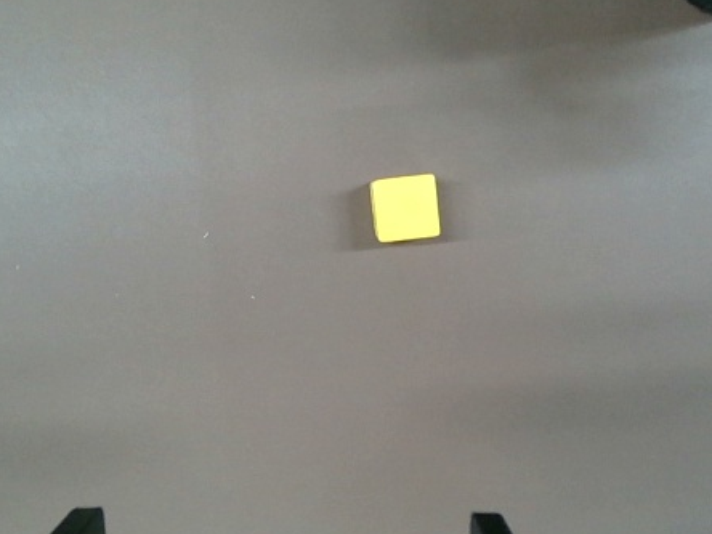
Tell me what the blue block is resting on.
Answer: The block is yellow, not blue, and it rests on a plain greyish-brown surface.
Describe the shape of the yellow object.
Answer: A cube with slightly rounded corners
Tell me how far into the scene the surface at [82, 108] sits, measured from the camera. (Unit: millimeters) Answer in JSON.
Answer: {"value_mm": 534}
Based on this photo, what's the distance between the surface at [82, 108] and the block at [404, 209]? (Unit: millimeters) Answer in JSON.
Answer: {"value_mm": 292}
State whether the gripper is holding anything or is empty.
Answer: The gripper is empty, with nothing between its two black fingers.
